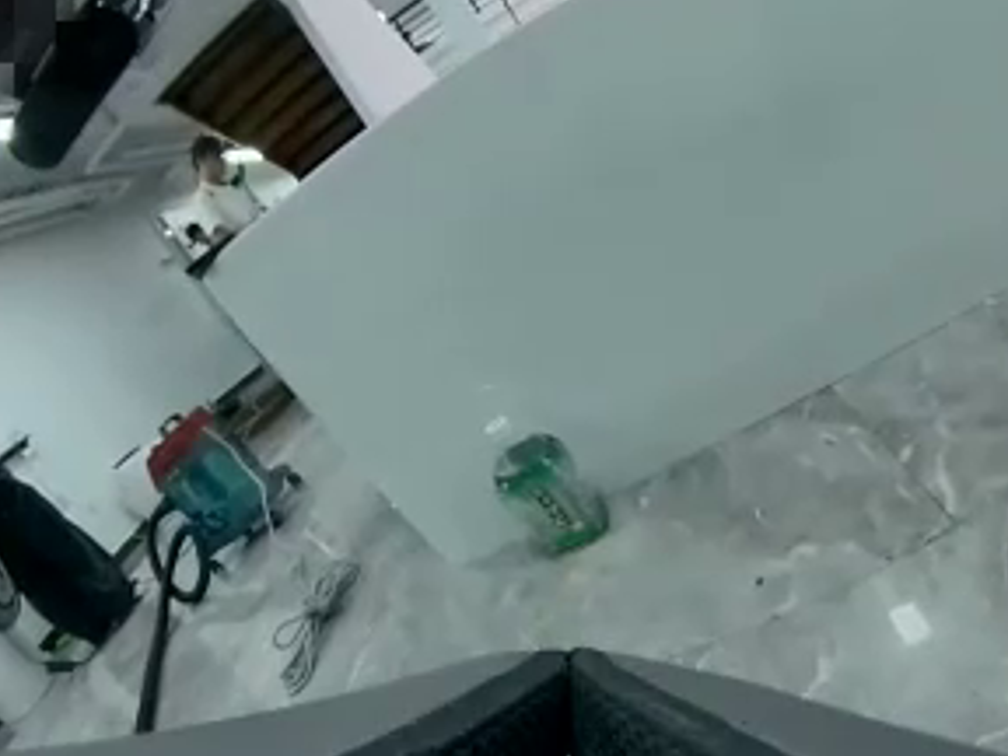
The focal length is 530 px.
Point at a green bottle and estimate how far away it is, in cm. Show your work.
Pixel: (537, 474)
Edges: (496, 420), (584, 543)
Size in the image = sqrt((584 - 496)**2 + (543 - 420)**2) = 151 px
True size ~ 19.7 cm
Depth = focal length * true size / size in the image = 530 * 19.7 / 151 = 69.1 cm
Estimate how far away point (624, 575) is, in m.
0.609
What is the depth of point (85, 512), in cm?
283.2
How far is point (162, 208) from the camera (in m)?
4.434
